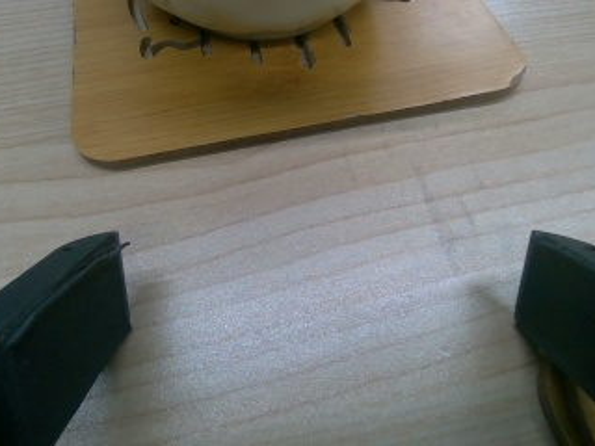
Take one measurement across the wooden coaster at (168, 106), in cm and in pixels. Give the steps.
Actual size ~ 13.8 cm
Opposite edges: (75, 81), (515, 81)
Size in the image = 515 - 75 = 440 px
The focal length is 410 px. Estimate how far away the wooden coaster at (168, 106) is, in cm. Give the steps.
Depth = focal length * actual size / size in the image = 410 * 13.8 / 440 = 12.9 cm
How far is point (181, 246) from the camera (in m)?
0.10
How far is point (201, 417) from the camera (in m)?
0.09
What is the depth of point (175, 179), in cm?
11.4
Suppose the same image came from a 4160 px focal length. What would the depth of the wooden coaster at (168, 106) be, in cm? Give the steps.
Depth = focal length * actual size / size in the image = 4160 * 13.8 / 440 = 130.5 cm
